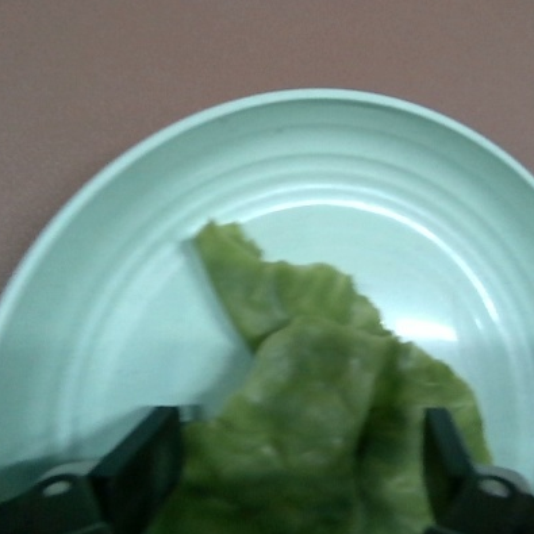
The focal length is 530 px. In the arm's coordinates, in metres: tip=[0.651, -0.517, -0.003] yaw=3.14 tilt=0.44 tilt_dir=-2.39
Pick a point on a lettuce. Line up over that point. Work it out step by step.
Lettuce: at (302, 473)
Spot straight below the gripper: (302, 441)
Error right in the picture ≈ -0.008 m
Error up in the picture ≈ -0.003 m
Picture right, in the arm's axes = (cos(yaw), sin(yaw)) = (cos(3.14), sin(3.14)) = (-1.000, 0.002)
Picture up, in the arm's axes = (-sin(yaw), cos(yaw)) = (-0.002, -1.000)
Move = error right · picture right + error up · picture up = -0.008 · (-1.000, 0.002) + (-0.003) · (-0.002, -1.000) = (0.008, 0.003) m
Goal = tip + move = (0.651, -0.517) + (0.008, 0.003) = (0.659, -0.514) m
Length of the move = √(0.008² + 0.003²) = 0.009 m
Lined up before moving (within 0.02 m)? 0.009 < 0.02, so yes
